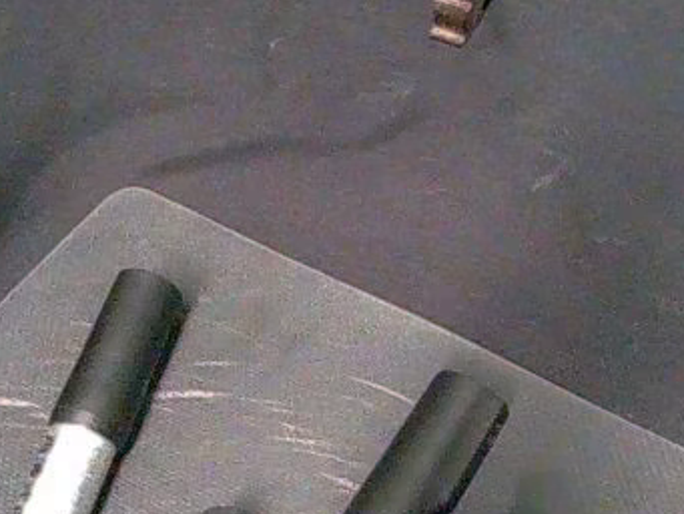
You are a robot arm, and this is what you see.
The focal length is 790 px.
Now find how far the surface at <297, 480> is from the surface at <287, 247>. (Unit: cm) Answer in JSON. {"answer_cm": 7.2}
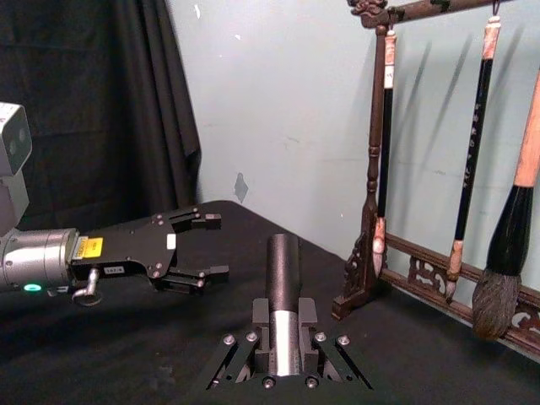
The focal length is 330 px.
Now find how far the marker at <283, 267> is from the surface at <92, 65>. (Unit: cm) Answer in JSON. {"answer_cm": 83.5}
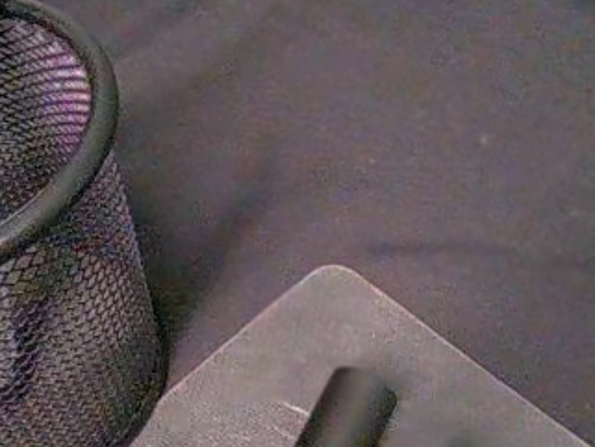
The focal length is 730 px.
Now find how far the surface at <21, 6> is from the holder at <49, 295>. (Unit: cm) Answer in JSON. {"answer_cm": 6.4}
